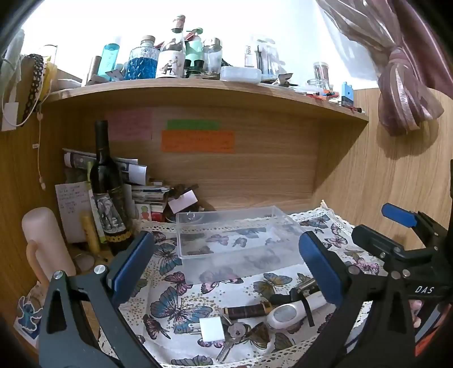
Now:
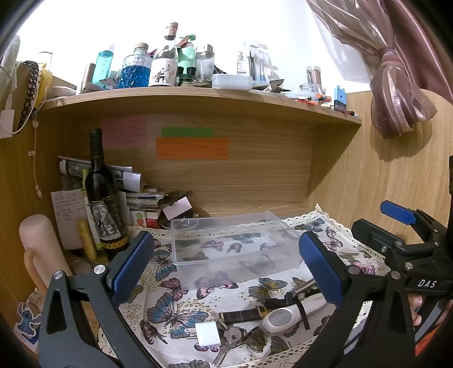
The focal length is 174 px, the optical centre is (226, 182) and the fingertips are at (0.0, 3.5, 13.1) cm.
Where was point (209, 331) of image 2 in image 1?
[213, 327]
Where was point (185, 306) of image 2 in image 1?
[189, 300]
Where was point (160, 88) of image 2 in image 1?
[168, 80]
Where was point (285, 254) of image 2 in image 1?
[290, 249]
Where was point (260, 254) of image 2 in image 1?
[265, 249]
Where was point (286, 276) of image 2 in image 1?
[291, 272]
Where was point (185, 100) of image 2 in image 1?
[192, 92]
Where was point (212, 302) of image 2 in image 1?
[217, 296]
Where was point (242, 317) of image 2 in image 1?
[247, 313]
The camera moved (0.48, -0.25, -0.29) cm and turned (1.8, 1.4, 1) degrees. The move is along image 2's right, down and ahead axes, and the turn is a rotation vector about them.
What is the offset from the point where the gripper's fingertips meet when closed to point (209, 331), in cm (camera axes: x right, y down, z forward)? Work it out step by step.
In image 1: (213, 327)
Lens distortion: too large to triangulate
Depth by eye ≈ 15.9 cm
Right of the camera ≈ -2.1 cm
Down from the camera ≈ 18.9 cm
Offset = (right, down, depth) - fingertips = (-2.1, 18.9, 15.9) - (0.0, 3.5, 13.1) = (-2.1, 15.4, 2.8) cm
Between the fingers? no
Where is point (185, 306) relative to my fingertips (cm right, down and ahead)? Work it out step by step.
In image 1: (189, 300)
Lens distortion: too large to triangulate
Depth by eye ≈ 22.7 cm
Right of the camera ≈ -6.7 cm
Down from the camera ≈ 20.3 cm
Offset = (right, down, depth) - fingertips = (-6.7, 20.3, 22.7) - (0.0, 3.5, 13.1) = (-6.7, 16.8, 9.6) cm
Between the fingers? no
